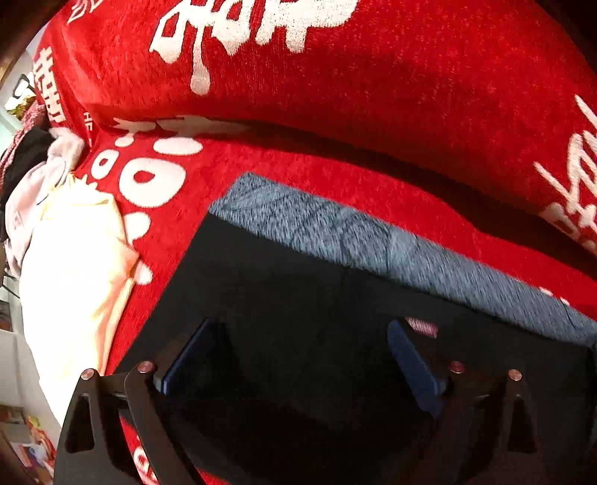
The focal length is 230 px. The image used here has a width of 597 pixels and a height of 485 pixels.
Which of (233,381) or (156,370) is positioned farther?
(233,381)

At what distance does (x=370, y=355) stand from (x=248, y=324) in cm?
7.5

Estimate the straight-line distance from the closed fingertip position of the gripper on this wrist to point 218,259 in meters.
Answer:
0.067

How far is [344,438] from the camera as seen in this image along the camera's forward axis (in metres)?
0.096

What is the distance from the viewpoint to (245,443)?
9.2cm

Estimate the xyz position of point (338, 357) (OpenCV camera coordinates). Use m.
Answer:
(0.022, 0.060, 0.123)

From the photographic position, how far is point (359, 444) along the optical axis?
0.305 feet

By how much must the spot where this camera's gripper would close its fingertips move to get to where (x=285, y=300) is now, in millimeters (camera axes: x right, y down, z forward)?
(-9, -6, 12)

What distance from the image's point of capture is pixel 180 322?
0.423ft

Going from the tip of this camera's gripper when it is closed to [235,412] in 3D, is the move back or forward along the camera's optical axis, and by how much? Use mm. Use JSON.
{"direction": "back", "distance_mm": 26}

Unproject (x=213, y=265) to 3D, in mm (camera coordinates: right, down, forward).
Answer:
(-59, 8, 148)

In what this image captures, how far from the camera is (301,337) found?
13.0 cm

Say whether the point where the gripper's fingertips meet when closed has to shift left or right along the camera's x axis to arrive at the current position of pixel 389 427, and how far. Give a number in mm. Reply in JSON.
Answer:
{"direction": "right", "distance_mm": 52}

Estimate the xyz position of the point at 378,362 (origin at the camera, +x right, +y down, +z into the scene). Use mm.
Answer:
(46, 64, 121)

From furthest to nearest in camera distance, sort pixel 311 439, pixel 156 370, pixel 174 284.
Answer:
pixel 174 284 → pixel 311 439 → pixel 156 370

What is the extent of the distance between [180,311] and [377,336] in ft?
0.415

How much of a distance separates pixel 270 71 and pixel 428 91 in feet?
0.326

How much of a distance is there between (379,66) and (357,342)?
163mm

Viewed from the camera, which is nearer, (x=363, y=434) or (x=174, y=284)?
(x=363, y=434)

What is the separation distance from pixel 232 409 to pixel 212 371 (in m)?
0.025

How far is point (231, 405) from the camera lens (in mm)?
106

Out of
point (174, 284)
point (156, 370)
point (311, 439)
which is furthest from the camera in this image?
point (174, 284)

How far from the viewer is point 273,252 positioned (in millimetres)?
156

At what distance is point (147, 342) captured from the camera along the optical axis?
0.121 m

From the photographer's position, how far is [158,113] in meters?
0.179

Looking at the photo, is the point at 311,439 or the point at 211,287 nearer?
the point at 311,439
